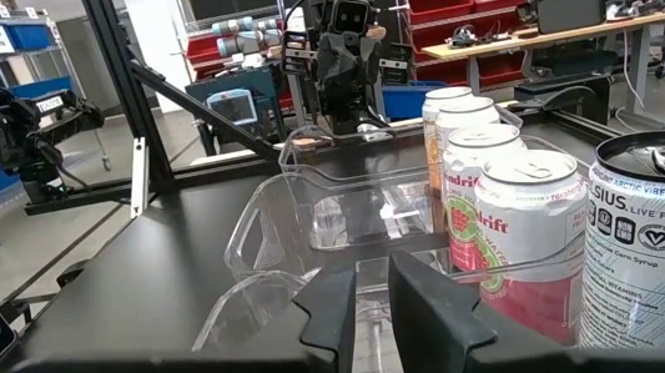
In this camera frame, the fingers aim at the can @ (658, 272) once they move down.
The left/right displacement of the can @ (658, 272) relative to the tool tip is 4 inches to the right.
